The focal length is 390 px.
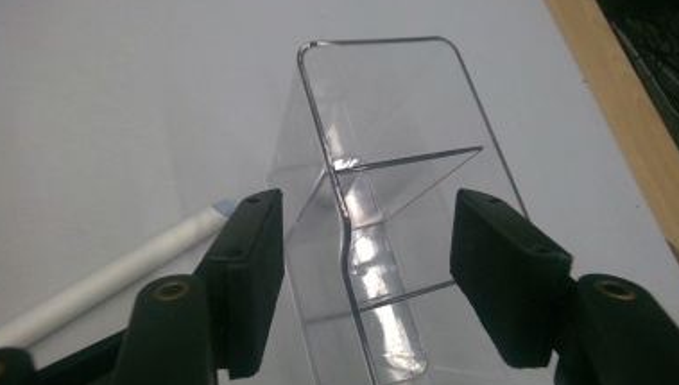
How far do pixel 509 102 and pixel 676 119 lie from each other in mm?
1683

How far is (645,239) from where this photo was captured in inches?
11.02

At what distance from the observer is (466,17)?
0.308 m

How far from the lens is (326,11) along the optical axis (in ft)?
0.883

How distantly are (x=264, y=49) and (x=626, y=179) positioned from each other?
27.7cm

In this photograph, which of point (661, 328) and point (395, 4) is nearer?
point (661, 328)

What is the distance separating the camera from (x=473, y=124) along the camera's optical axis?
140 millimetres

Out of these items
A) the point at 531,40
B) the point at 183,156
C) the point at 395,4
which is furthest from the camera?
the point at 531,40

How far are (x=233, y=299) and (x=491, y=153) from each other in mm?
105

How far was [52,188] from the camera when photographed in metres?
0.180

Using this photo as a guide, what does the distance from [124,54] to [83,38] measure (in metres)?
0.023

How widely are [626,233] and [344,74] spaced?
9.82 inches

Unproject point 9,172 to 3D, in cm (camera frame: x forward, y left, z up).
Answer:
(17.6, 15.4, 0.9)

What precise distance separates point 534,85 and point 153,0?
274 mm

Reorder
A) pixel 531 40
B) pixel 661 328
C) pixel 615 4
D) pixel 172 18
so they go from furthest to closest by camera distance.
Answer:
1. pixel 615 4
2. pixel 531 40
3. pixel 172 18
4. pixel 661 328

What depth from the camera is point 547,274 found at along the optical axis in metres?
0.070

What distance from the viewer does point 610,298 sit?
0.210ft

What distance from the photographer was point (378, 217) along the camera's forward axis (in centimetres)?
22.5

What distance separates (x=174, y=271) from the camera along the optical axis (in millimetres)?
184

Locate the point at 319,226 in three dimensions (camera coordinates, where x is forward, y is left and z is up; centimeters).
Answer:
(13.5, 0.7, -1.2)

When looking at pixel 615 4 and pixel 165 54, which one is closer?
pixel 165 54

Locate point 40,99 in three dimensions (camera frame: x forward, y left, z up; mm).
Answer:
(192, 152, 47)

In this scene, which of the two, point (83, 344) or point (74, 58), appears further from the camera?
point (74, 58)
